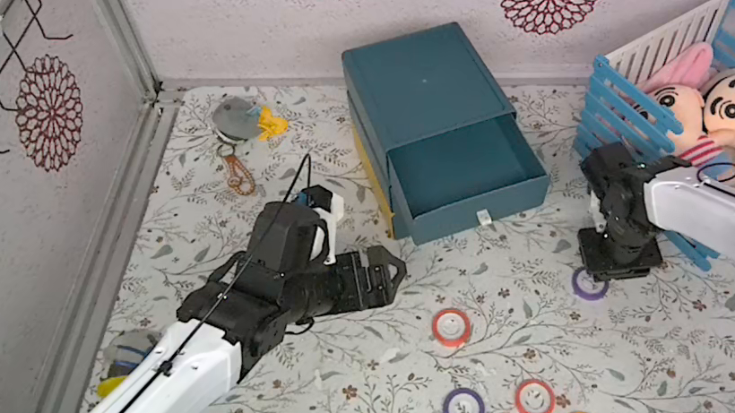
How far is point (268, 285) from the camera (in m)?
0.640
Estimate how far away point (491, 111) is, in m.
0.902
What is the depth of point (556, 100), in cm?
122.3
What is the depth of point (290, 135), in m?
1.168
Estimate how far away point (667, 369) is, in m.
0.899
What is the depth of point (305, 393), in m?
0.880
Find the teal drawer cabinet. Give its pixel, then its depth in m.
(442, 141), 0.864 m
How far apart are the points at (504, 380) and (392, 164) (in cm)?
32.6
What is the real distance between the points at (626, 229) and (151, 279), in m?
0.682
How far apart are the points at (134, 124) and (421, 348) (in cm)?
71.6
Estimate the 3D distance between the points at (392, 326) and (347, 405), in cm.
12.2
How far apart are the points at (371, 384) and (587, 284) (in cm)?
34.1
